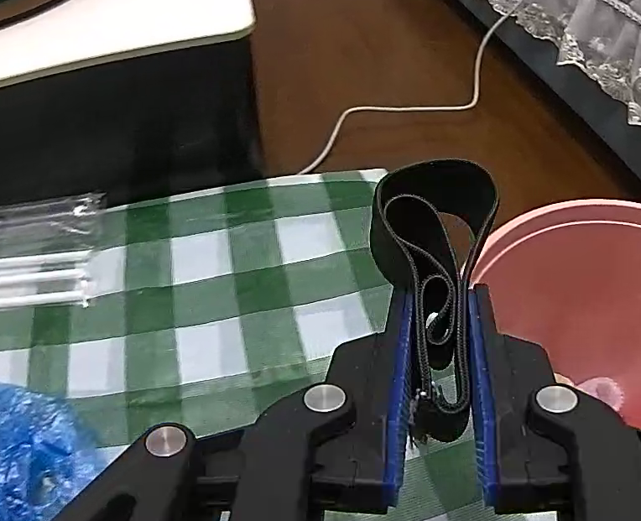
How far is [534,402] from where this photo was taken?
7.2cm

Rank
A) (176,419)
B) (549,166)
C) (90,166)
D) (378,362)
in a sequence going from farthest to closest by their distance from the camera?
1. (549,166)
2. (90,166)
3. (176,419)
4. (378,362)

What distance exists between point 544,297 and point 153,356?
0.286m

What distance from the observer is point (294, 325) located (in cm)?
24.4

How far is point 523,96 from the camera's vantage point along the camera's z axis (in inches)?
35.36

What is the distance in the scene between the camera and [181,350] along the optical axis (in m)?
0.238

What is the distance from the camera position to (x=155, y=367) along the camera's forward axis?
232 millimetres

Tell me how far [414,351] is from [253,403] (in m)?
0.134

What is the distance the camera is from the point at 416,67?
0.981m

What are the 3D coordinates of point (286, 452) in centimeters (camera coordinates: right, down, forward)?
(-0.6, 2.7, 7.0)

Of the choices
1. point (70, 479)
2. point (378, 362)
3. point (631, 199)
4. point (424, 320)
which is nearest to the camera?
point (378, 362)

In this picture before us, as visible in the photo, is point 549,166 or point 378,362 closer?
point 378,362

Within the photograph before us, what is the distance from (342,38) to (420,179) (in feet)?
3.490

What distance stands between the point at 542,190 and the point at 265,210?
0.570 metres

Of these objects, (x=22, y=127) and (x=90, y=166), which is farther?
(x=90, y=166)

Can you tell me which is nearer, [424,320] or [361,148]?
[424,320]

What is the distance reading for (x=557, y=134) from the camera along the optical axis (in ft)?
2.667

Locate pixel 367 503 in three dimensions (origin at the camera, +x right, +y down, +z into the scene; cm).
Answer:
(0.5, 3.5, 6.8)

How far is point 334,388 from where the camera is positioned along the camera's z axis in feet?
0.268

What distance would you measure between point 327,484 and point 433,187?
8.8 cm

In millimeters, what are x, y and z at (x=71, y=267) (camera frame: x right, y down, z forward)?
(-142, 9, 270)

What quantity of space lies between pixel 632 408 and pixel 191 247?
401mm

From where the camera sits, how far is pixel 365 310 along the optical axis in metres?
0.246
